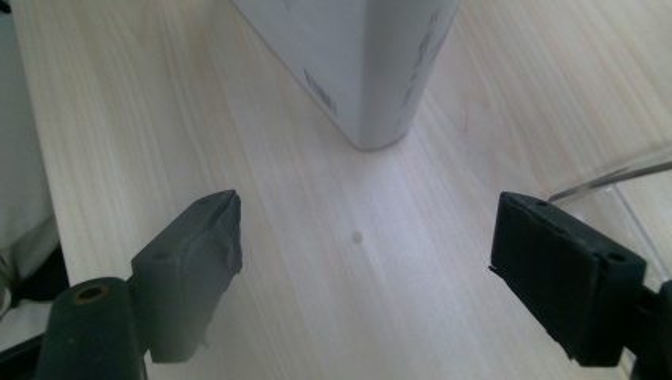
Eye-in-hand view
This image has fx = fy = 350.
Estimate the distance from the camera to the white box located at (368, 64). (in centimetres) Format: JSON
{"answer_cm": 12.5}
